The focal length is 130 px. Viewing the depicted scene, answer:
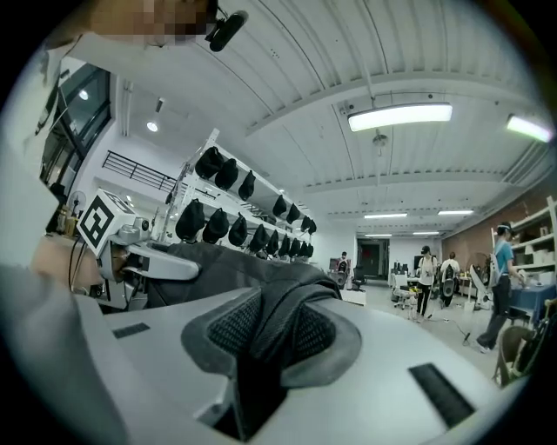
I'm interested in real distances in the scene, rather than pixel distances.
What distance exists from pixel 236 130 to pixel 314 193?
7.139 feet

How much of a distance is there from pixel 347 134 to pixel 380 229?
4.551 metres

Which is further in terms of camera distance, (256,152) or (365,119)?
(256,152)

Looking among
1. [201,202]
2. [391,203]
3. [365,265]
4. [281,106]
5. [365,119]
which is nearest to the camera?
[201,202]

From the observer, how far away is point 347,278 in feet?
14.044

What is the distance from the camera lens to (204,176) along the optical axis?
79.6 cm

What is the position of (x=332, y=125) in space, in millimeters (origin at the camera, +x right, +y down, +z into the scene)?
(781, -1365, 1499)

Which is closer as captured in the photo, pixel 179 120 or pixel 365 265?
pixel 179 120

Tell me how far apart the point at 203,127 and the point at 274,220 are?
78.13 inches

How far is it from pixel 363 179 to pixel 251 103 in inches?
97.83

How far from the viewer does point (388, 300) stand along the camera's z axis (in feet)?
9.686

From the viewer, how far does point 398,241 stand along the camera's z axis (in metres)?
4.320

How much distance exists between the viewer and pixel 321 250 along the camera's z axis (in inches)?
200.45

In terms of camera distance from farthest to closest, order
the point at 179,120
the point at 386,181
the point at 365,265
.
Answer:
1. the point at 365,265
2. the point at 386,181
3. the point at 179,120

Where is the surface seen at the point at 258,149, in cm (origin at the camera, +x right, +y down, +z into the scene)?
(-34.3, -135.5, 219.1)

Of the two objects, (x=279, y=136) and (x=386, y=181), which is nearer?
(x=279, y=136)

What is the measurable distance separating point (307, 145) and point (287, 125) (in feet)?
1.623

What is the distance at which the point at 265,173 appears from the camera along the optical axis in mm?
2916

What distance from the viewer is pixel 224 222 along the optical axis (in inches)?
32.53

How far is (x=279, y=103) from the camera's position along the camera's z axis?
4.341ft

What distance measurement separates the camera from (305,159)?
2.290 meters

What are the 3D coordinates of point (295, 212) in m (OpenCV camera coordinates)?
(0.237, -0.137, 1.658)

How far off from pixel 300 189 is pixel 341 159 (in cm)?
134.7
